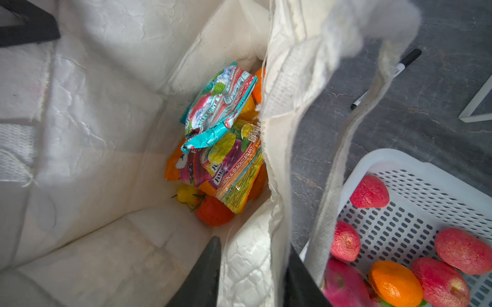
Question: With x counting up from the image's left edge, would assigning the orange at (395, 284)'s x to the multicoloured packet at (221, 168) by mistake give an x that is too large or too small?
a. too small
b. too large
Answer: b.

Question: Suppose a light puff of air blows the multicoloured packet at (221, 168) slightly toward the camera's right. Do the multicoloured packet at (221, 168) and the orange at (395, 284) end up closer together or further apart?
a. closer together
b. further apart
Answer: a.

